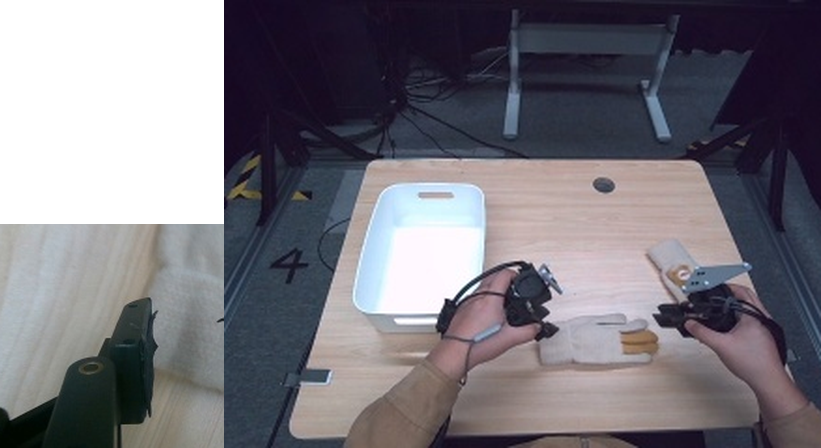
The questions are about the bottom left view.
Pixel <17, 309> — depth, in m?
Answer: Maybe 0.171 m.
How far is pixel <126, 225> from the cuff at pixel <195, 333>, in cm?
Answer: approx 8.1 cm
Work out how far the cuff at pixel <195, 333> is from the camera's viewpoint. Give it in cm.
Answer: I'd estimate 13.8 cm.
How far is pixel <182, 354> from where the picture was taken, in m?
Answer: I'd estimate 0.139 m.
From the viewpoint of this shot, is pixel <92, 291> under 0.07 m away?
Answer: no
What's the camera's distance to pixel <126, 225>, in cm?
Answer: 17.3 cm from the camera.
